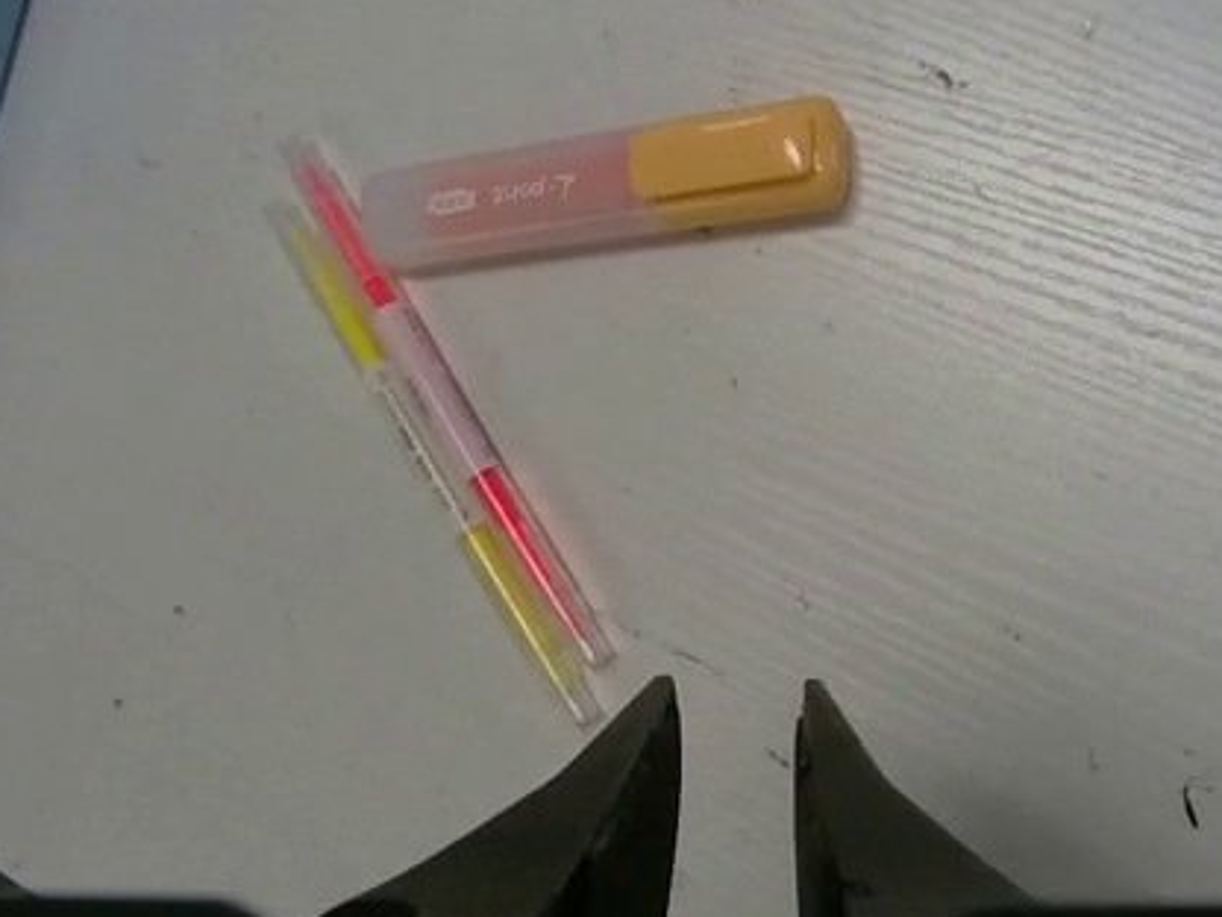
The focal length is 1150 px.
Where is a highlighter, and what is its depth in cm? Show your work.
Position in the image: (747, 163)
Opposite edges: (598, 134), (615, 238)
Span in pixels = sqrt((615 - 598)^2 + (238 - 134)^2) = 105 px
Physical span ≈ 2.3 cm
Depth = focal length * physical span / span in pixels = 1150 * 2.3 / 105 = 25.2 cm
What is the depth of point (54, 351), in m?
0.320
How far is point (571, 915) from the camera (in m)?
0.078
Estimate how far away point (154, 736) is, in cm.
31.6
